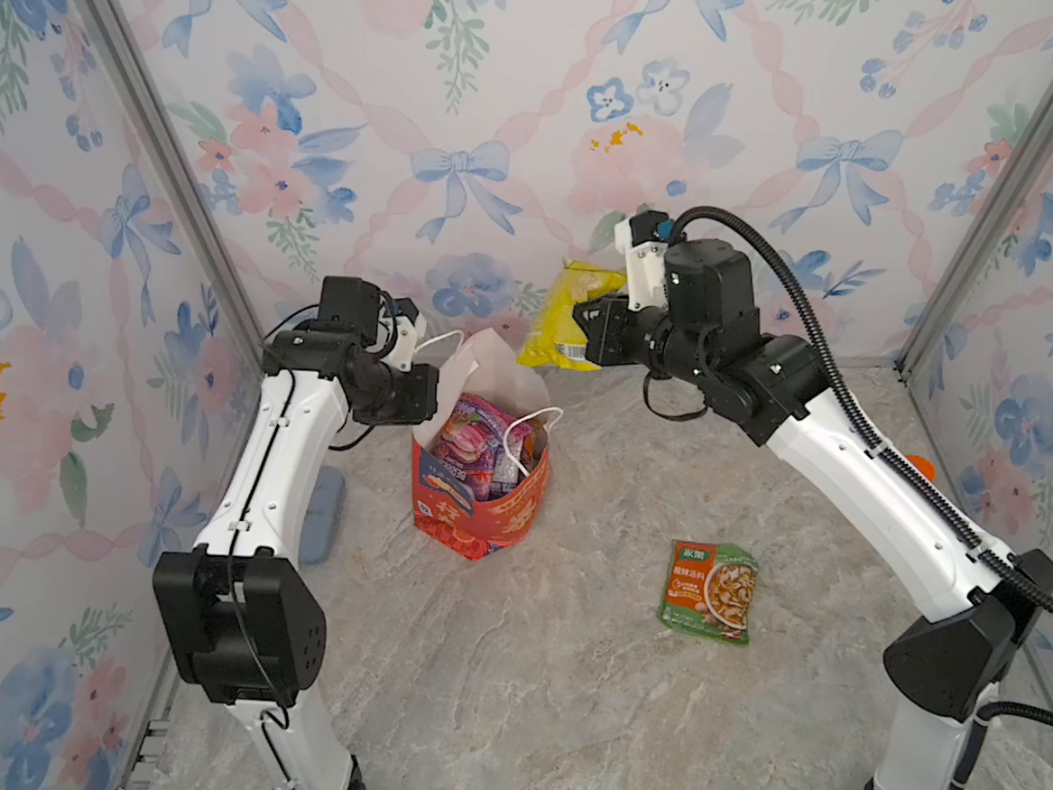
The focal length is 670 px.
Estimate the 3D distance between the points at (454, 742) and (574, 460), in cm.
45.8
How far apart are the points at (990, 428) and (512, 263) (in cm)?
79.8
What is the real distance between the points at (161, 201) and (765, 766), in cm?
110.1
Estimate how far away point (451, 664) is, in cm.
88.6
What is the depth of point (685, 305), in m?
0.559
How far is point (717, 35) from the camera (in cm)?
85.6
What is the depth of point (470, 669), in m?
0.879
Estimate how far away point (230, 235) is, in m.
1.057
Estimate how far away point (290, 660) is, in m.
0.487
